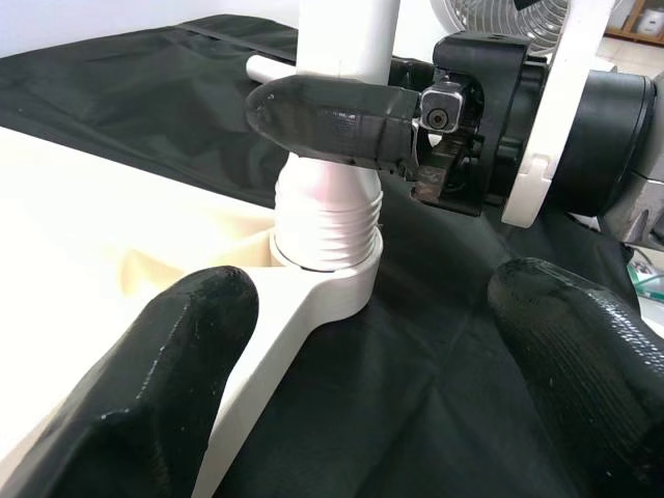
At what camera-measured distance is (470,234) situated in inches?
10.41

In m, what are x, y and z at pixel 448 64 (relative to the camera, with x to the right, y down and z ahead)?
(0.033, -0.055, 0.125)

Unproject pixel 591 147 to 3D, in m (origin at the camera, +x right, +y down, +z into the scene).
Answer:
(0.078, -0.031, 0.128)

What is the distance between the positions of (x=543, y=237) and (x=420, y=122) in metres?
0.190

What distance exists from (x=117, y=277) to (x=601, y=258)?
0.934ft

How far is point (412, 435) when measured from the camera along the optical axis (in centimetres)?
17.1

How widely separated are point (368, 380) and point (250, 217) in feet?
0.342

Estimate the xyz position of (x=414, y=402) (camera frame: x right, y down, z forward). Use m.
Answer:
(0.033, 0.067, 0.181)

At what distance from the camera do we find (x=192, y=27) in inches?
21.28

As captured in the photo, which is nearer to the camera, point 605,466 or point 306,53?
point 605,466

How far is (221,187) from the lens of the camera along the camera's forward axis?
28.1cm

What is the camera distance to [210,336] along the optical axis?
0.248ft

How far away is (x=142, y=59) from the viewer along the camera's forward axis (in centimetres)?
44.6

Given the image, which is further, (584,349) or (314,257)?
(314,257)

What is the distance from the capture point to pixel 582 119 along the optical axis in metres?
0.127

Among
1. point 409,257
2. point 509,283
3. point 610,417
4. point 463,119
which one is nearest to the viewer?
point 610,417

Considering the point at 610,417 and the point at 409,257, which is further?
the point at 409,257

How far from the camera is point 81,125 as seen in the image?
0.328 meters

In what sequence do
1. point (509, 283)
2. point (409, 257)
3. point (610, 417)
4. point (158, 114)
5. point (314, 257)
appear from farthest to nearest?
point (158, 114), point (409, 257), point (314, 257), point (509, 283), point (610, 417)

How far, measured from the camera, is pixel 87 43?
1.541 feet

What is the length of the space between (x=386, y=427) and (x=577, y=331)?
0.399ft

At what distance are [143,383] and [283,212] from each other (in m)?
0.141
